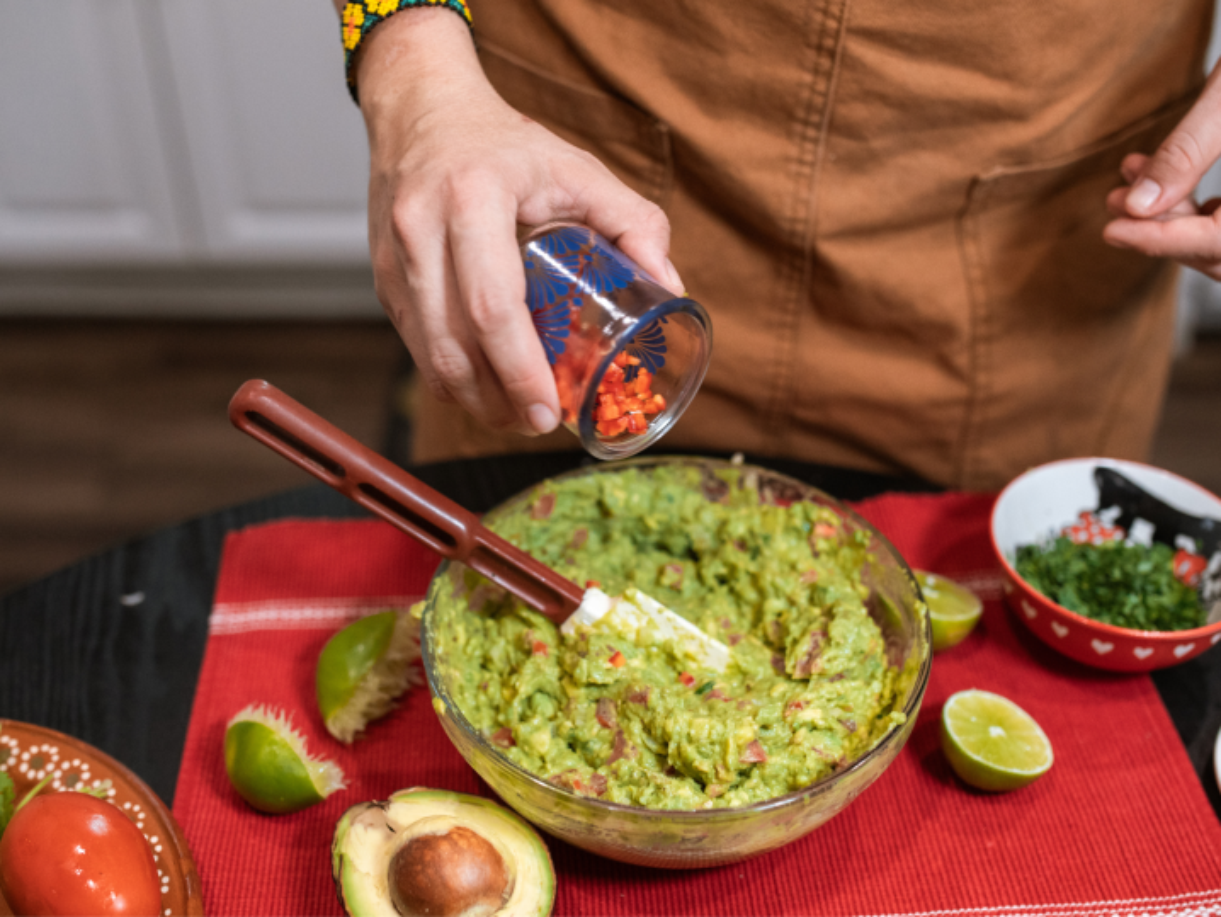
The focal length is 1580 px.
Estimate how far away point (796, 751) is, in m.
0.701
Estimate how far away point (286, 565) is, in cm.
87.9
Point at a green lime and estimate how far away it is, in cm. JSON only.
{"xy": [366, 671], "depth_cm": 78.5}
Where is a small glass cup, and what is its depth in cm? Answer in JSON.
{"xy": [613, 339], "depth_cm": 64.7}
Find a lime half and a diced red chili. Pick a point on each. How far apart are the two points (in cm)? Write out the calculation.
Lime half: pixel (276, 763), depth ≈ 72.5 cm
Diced red chili: pixel (624, 398), depth ≈ 67.9 cm
Difference in the image plane ≈ 22.9 cm
Depth difference = 72.5 − 67.9 = 4.6 cm
Total distance = √(difference in the image plane² + depth difference²) = √(22.9² + 4.6²) = 23.4 cm
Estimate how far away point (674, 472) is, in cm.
84.6
